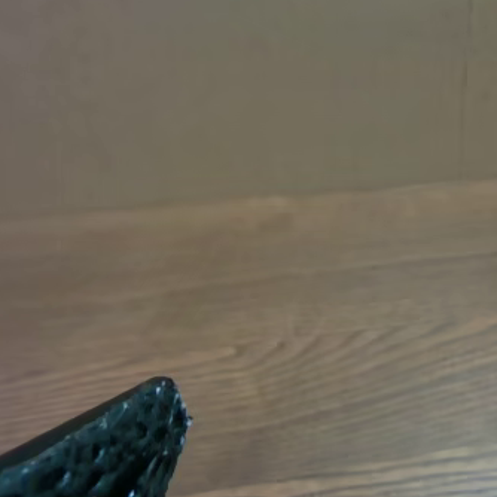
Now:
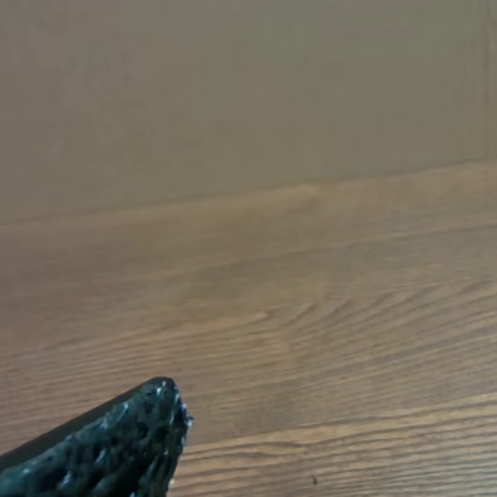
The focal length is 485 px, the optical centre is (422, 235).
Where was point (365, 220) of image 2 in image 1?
[336, 244]
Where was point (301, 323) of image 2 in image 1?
[271, 362]
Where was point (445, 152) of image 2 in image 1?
[418, 169]
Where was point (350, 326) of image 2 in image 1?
[320, 368]
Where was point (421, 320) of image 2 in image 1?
[390, 364]
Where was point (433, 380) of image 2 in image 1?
[399, 432]
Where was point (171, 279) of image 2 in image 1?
[137, 302]
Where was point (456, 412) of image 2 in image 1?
[420, 469]
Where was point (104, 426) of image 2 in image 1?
on the gripper
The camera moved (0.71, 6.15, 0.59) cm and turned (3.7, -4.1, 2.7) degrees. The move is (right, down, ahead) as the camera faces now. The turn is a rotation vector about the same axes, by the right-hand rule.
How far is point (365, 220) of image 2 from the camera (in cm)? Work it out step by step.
In image 1: (336, 244)
Lens distortion: small
Without the rotation = (336, 244) rotated by (-3.7, 4.1, -2.7) degrees = (372, 278)
Shift in y = 278 - 220 = 58 px
Pixels from centre = 278 - 235 = 43 px
Depth = (focal length × move down - pixels from centre × move ahead) / shift = (485 × 6.15 - 43 × 0.59) / 58 = (2982.75 - 25.37) / 58 = 2957.38 / 58 = 51.0 cm
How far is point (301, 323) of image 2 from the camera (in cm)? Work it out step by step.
In image 1: (271, 362)
Lens distortion: small
Without the rotation = (271, 362) rotated by (-3.7, 4.1, -2.7) degrees = (313, 400)
Shift in y = 400 - 323 = 77 px
Pixels from centre = 400 - 235 = 165 px
Depth = (focal length × move down - pixels from centre × move ahead) / shift = (485 × 6.15 - 165 × 0.59) / 77 = (2982.75 - 97.35) / 77 = 2885.4 / 77 = 37.5 cm
